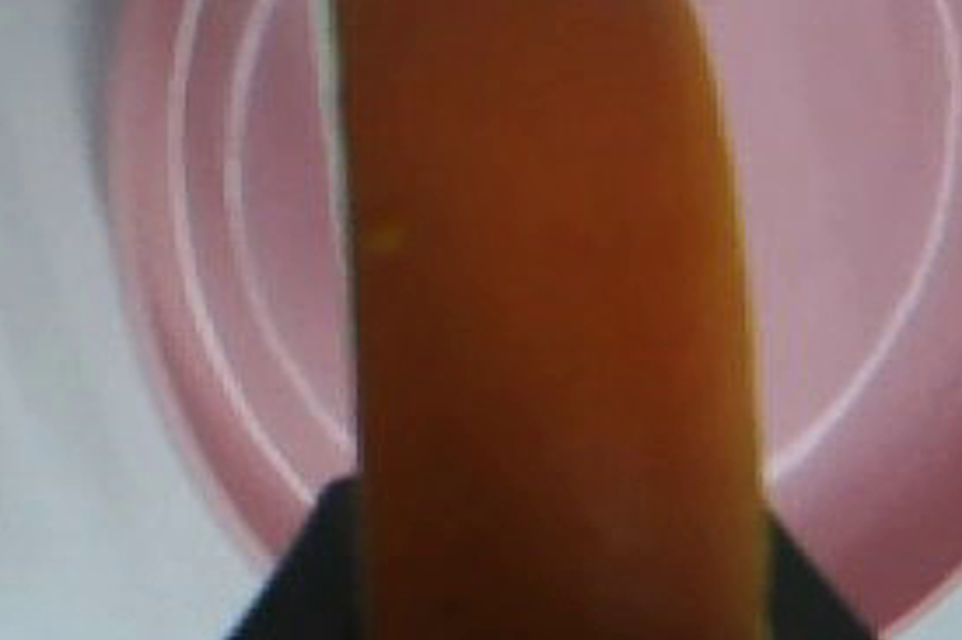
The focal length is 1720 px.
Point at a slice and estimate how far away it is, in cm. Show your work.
Location: (564, 550)
Endpoints: (363, 444), (754, 417)
Span in the image = √((754 − 363)² + (444 − 417)²) = 392 px
Real span ≈ 1.8 cm
Distance from the camera = focal length × real span / span in the image = 1720 × 1.8 / 392 = 7.9 cm
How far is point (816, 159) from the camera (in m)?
0.35
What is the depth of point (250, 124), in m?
0.30
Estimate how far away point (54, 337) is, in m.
0.29
